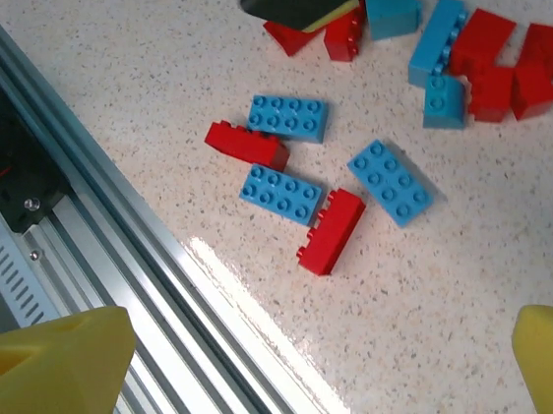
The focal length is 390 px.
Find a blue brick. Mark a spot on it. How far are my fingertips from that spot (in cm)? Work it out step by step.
Where the fingertips would meet: at (322, 325), depth ≈ 9.3 cm
Blue brick: at (377, 168), depth ≈ 29.2 cm
Forward = object depth - fingertip depth = 29.2 - 9.3 = 19.9 cm
Right of the fingertips ≈ 4.5 cm
Down from the fingertips ≈ -4.5 cm
Straight-line distance = sqrt(forward^2 + right^2 + down^2) = sqrt(19.9^2 + 4.5^2 + (-4.5)^2) = 20.9 cm
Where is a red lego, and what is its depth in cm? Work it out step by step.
Pixel: (329, 237)
Edge pixels: (310, 270), (351, 193)
Span in the image = sqrt((351 - 310)^2 + (270 - 193)^2) = 87 px
Actual span ≈ 6.2 cm
Depth = focal length * actual span / span in the image = 390 * 6.2 / 87 = 27.8 cm
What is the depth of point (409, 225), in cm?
29.6
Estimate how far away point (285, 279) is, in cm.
30.9
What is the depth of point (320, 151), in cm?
32.6
